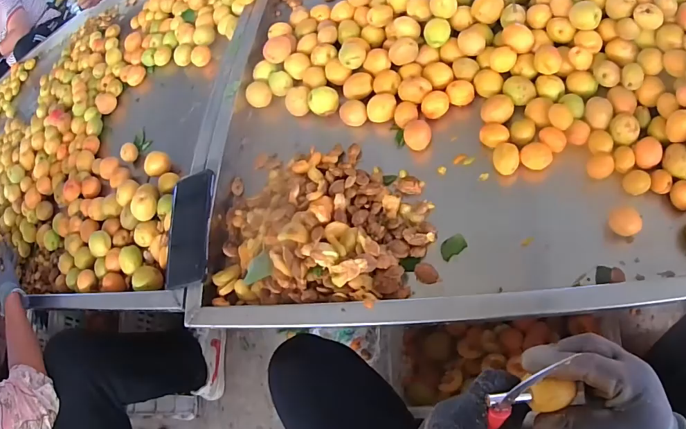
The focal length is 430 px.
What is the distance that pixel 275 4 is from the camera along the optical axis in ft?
2.59

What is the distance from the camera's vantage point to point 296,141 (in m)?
0.65

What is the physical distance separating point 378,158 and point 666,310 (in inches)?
27.29

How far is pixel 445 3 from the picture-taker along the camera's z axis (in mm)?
563

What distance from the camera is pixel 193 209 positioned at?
0.58m

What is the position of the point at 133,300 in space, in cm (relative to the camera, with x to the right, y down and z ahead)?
(-32.1, 11.7, 57.6)

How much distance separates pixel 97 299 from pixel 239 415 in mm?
486

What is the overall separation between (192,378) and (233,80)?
2.012 ft

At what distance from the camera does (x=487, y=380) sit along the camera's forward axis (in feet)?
0.89

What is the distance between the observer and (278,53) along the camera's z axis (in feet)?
2.17

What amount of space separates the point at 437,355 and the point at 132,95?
0.82 meters

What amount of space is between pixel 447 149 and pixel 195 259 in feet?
1.22

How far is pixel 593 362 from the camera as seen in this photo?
232mm

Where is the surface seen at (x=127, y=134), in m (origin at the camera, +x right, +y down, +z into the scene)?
(-0.455, -0.168, 0.795)

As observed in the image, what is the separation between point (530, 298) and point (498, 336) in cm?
21.7

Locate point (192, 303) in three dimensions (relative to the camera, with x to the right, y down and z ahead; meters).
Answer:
(-0.204, 0.111, 0.532)

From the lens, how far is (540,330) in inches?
23.01

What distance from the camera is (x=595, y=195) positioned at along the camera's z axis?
0.49 metres
